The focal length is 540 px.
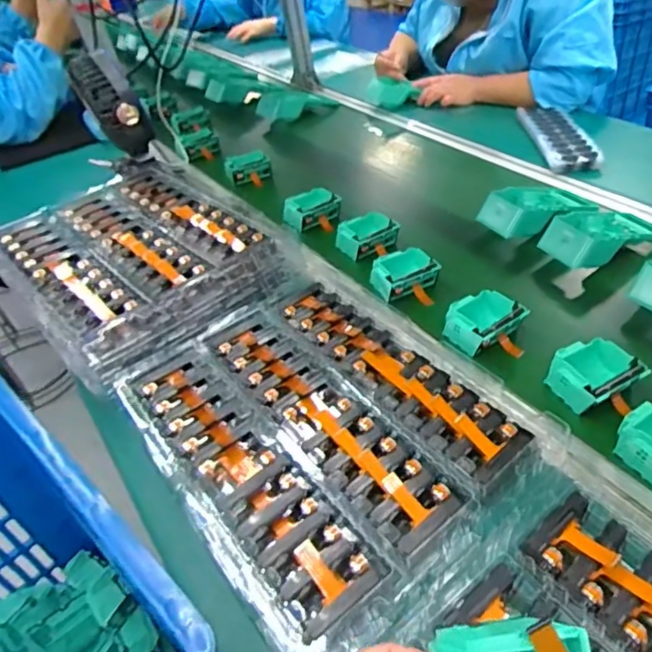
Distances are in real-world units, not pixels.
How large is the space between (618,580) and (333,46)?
6.147ft

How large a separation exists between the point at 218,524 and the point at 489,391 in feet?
0.847

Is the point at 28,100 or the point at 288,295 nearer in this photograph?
the point at 288,295

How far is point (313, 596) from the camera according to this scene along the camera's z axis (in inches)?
16.13

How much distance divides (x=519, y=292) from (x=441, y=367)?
233mm

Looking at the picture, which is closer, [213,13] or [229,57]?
[229,57]

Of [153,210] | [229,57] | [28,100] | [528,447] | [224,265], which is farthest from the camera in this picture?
[229,57]

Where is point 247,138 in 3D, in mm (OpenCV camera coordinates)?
(-174, -460, 1388)

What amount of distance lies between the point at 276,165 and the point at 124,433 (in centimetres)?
94.8

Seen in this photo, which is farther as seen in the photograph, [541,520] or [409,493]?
[409,493]

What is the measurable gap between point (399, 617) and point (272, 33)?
2.142 m

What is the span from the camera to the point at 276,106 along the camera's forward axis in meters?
1.306

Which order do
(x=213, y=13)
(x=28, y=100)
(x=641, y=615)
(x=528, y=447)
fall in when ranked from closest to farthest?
(x=641, y=615) → (x=528, y=447) → (x=28, y=100) → (x=213, y=13)

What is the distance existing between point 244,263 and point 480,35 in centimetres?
91.5

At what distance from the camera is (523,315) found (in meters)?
0.582

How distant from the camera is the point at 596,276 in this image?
2.205 ft

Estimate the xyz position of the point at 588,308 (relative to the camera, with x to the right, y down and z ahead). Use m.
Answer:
(0.339, -0.022, 0.640)

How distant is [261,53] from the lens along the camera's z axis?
1954mm

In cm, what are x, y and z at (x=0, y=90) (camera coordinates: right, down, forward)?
(-66.5, -50.2, 130.9)

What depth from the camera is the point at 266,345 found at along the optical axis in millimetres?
618

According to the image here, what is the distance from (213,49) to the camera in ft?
5.711

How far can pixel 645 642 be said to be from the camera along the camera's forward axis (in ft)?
1.007

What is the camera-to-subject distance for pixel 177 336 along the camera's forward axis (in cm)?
64.6
